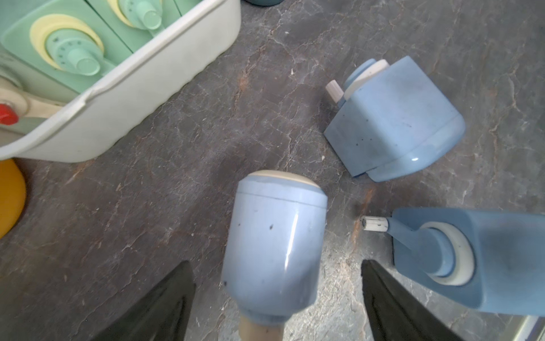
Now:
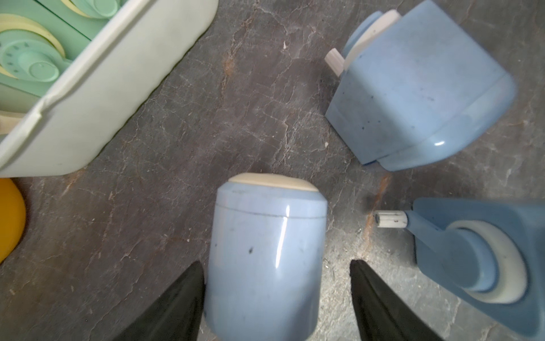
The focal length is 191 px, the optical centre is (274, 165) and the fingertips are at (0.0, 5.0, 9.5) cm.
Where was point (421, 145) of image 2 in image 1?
[402, 159]
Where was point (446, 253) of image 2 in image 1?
[418, 248]
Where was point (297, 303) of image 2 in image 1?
[305, 272]
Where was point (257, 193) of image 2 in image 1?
[278, 183]
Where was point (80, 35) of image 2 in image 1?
[119, 40]
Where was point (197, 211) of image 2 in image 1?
[203, 208]
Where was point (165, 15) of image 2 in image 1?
[201, 35]
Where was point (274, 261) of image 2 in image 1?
[289, 236]
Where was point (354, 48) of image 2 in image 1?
[354, 82]
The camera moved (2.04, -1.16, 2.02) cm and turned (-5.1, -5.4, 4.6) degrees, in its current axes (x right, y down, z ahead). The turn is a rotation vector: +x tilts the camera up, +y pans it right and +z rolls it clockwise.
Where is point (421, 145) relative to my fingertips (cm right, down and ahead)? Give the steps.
In image 1: (402, 159)
Lens distortion: small, but non-square pixels can throw off triangulation
Depth by eye ≈ 9.2 cm
Right of the camera = (x - centre x) · depth / focal length = (421 - 274) · 9.2 / 191 = 7.1 cm
Down from the camera = (y - centre y) · depth / focal length = (145 - 165) · 9.2 / 191 = -1.0 cm
Offset = (right, down, depth) - fingertips = (7.1, -1.0, 9.2) - (0.0, 5.0, 9.5) = (7.1, -6.0, -0.3) cm
Between the fingers? no
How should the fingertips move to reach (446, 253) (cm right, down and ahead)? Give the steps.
In image 1: (418, 248)
Lens distortion: small
Without the rotation = (418, 248) rotated by (5.1, 5.4, -4.6) degrees = (449, 221)
Parallax in y = 221 - 253 = -32 px
Pixels from centre = 221 - 165 = 56 px
Depth = (focal length · move down - pixels from centre · move ahead) / parallax = (191 · (-1.16) - 56 · 2.02) / (-32) = (-221.56 - 113.12) / (-32) = -334.68 / (-32) = 10.5 cm
Right of the camera ≈ 9.5 cm
Down from the camera ≈ 4.6 cm
Offset = (right, down, depth) - fingertips = (9.5, 4.6, 10.5) - (0.0, 5.0, 9.5) = (9.5, -0.4, 1.0) cm
Between the fingers? no
